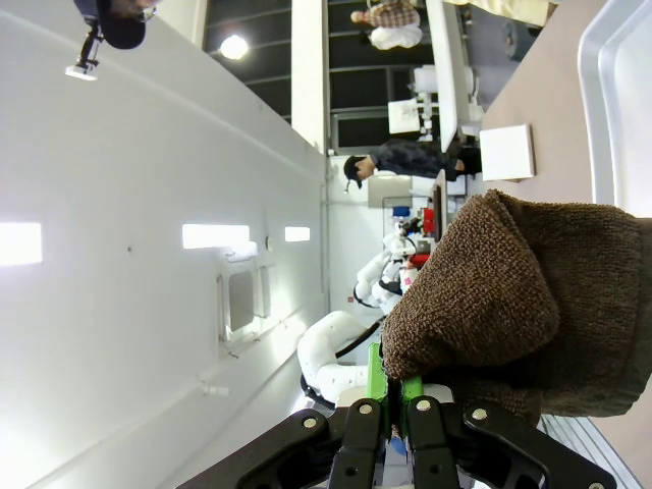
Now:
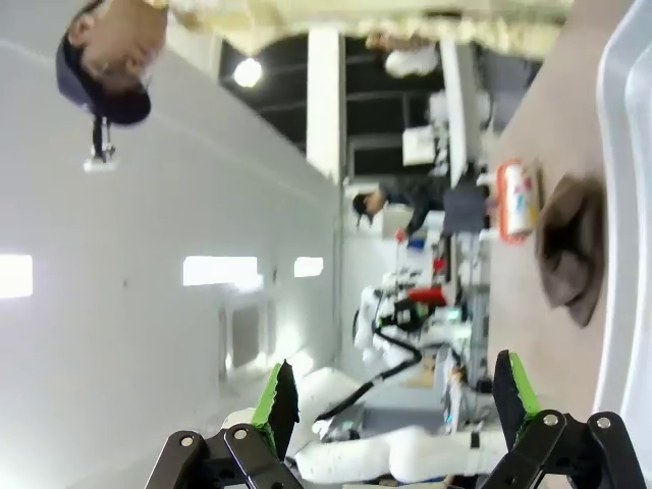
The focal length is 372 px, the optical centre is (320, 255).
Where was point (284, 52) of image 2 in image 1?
[268, 28]
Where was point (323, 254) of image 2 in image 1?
[310, 221]
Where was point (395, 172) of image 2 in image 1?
[379, 143]
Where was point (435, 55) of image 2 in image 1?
[421, 29]
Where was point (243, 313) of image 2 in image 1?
[239, 278]
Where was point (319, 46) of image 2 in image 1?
[302, 20]
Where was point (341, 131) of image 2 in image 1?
[326, 103]
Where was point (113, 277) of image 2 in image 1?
[117, 243]
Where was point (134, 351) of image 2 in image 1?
[138, 317]
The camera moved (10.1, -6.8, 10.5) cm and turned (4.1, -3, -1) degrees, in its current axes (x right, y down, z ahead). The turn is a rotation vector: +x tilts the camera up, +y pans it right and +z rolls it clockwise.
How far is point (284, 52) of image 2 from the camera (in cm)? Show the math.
Same point in image 1: (268, 28)
Lens distortion: too large to triangulate
Estimated depth ≈ 649.9 cm
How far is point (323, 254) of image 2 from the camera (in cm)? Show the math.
Same point in image 1: (310, 221)
Lens distortion: small
Corrected for the turn = (310, 221) rotated by (-4.1, 3, 1) degrees = (330, 248)
Disparity in x = 330 − 323 = 7 px, too small to triangulate
Estimated depth ≈ 546.8 cm
